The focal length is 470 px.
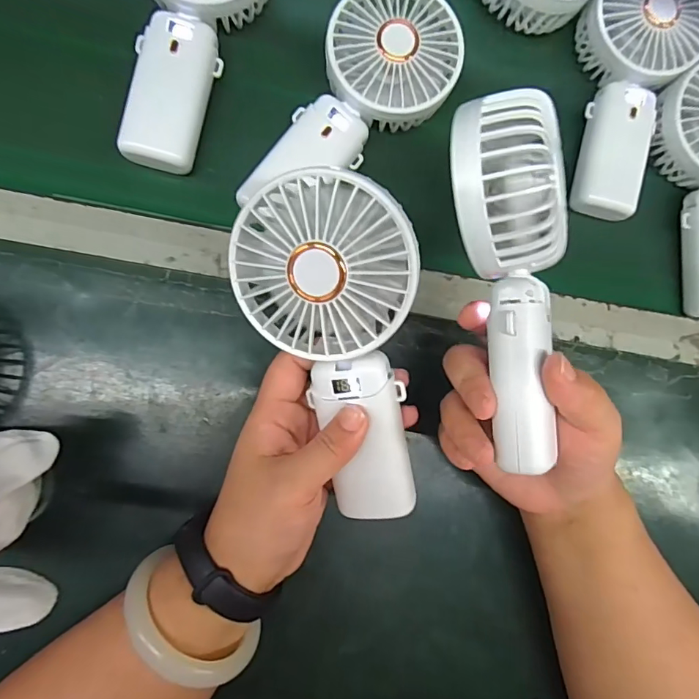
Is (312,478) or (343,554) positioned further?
(343,554)

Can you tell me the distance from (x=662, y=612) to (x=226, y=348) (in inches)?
11.63

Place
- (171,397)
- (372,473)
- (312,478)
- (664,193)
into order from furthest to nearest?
1. (664,193)
2. (171,397)
3. (372,473)
4. (312,478)

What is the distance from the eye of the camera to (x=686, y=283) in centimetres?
35.9

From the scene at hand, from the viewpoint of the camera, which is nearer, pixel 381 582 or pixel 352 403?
pixel 352 403

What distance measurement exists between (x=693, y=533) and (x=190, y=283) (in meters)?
0.392

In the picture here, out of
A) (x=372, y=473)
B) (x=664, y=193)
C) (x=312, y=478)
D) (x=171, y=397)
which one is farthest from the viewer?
(x=664, y=193)

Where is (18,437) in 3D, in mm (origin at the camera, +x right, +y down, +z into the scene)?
(-149, 40, 212)

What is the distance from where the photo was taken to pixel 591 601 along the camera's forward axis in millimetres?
269

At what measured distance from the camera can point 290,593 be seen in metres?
0.298

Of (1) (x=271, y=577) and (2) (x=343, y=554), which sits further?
(2) (x=343, y=554)

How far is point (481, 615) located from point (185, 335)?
0.270m

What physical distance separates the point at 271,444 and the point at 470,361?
0.111 m

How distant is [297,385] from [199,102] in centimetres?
19.7

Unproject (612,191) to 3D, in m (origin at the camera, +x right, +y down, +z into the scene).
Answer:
(0.188, -0.113, 0.340)

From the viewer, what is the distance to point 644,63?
0.333 meters

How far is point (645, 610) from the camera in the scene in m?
0.264

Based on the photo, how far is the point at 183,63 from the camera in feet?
0.954

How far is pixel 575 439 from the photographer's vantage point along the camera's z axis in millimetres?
241

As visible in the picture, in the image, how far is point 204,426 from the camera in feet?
0.979

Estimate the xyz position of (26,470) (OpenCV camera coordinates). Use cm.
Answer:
(-14.1, 5.3, 20.5)

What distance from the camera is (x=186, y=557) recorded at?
23.9 centimetres

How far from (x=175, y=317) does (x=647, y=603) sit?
1.049 ft
